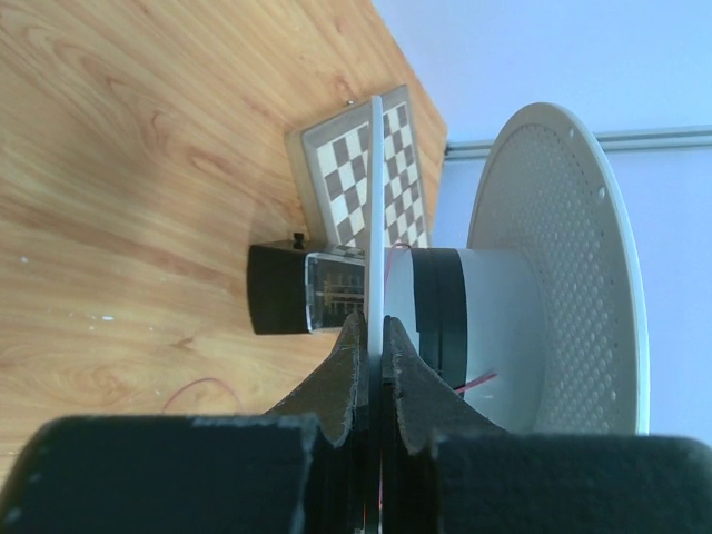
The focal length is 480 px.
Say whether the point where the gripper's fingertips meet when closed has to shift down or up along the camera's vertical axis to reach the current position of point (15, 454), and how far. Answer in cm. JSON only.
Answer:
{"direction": "down", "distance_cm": 9.9}

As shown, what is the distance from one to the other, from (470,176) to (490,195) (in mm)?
795

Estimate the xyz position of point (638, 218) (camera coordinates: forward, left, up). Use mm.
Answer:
(810, -492, 84)

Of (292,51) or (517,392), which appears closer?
(517,392)

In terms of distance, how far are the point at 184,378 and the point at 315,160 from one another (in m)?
0.260

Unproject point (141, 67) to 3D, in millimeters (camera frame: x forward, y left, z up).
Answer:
(372, 162, 151)

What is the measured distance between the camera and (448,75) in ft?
2.588

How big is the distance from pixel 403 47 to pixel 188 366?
57.9 cm

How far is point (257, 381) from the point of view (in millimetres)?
501

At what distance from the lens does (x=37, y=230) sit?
31.4 cm

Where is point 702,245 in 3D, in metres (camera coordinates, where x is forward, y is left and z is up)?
(0.752, -0.567, 0.036)

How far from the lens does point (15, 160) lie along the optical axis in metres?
0.301

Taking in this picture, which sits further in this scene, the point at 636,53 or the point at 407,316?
the point at 636,53

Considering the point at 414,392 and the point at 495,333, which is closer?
the point at 414,392

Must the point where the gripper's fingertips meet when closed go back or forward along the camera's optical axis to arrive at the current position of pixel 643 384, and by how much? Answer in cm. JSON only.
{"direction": "back", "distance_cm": 4.2}

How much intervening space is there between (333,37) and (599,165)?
0.530 metres

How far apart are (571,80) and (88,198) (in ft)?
2.317

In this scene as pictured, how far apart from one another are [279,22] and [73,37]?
22.9 cm

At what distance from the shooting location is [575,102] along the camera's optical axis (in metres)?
0.793

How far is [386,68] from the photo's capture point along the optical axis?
71.0cm

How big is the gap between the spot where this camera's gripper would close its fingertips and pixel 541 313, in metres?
0.062

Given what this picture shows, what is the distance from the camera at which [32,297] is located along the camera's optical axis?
31.4cm

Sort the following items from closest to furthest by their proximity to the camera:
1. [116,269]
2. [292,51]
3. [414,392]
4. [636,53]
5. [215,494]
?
[215,494]
[414,392]
[116,269]
[292,51]
[636,53]

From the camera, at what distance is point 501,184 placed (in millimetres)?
213

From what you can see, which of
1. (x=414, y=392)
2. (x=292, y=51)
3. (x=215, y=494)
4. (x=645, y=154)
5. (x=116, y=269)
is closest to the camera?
(x=215, y=494)

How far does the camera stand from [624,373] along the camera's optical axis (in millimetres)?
114

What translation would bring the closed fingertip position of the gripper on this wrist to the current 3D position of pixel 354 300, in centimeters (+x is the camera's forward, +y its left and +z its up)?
(30.0, 0.7, -1.3)
